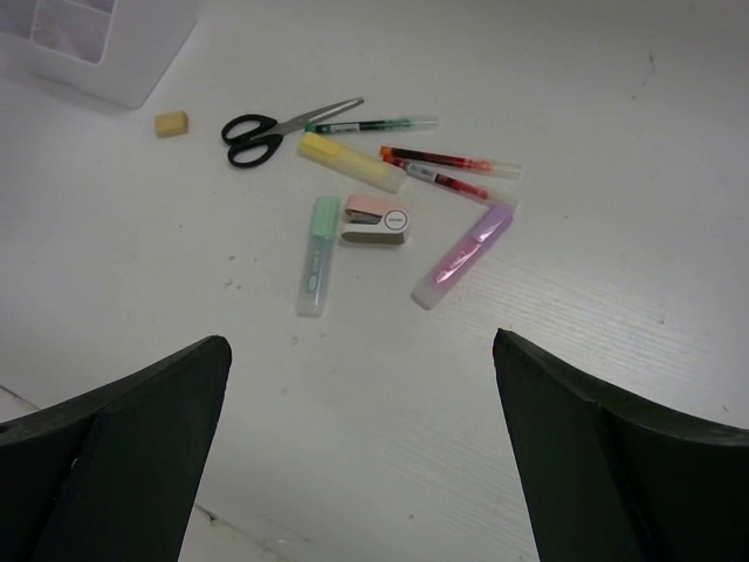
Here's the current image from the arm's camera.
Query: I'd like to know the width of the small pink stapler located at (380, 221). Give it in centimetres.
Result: 5.7
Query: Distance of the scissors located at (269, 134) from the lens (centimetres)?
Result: 49.4
